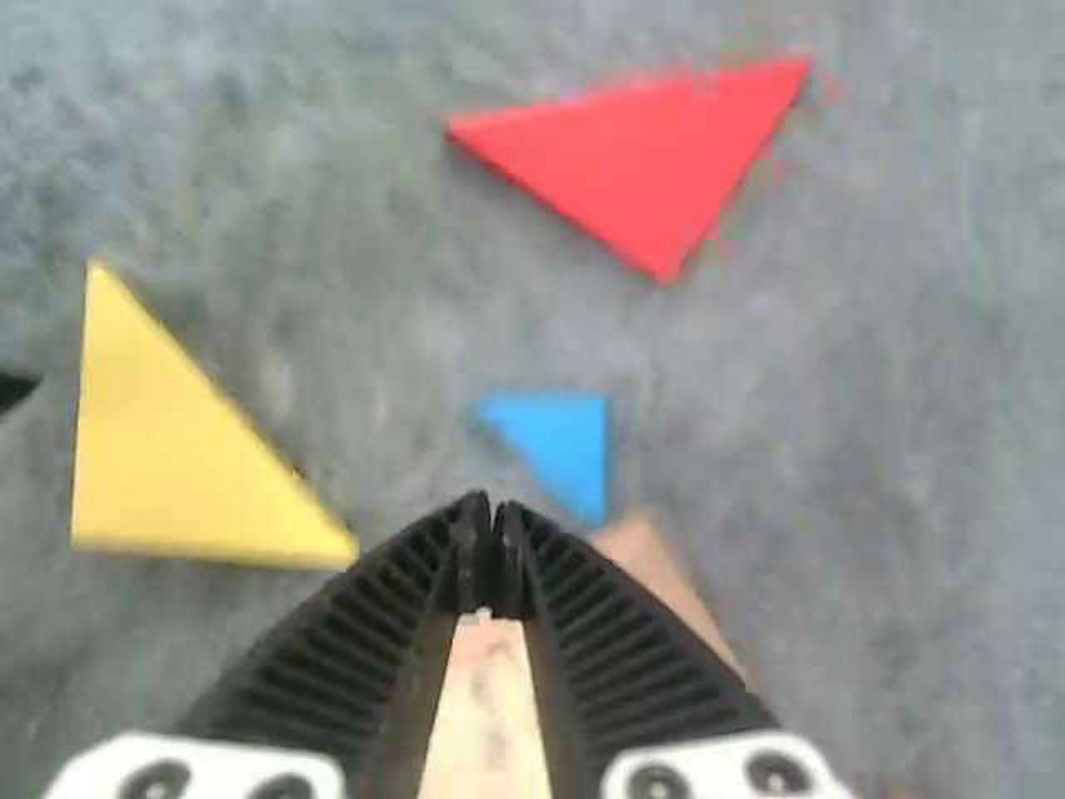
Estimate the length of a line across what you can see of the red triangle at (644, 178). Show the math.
Physical size ≈ 5.6 cm
Edges: (626, 82), (665, 280)
Apparent size = √((665 - 626)² + (280 - 82)²) = 202 px
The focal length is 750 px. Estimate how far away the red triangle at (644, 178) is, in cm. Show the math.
Distance = focal length · physical size / apparent size = 750 · 5.6 / 202 = 20.8 cm
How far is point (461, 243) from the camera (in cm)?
21.1
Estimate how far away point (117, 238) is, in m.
0.200
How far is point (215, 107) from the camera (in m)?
0.200
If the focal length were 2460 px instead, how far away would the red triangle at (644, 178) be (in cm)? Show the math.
Distance = focal length · physical size / apparent size = 2460 · 5.6 / 202 = 68.2 cm
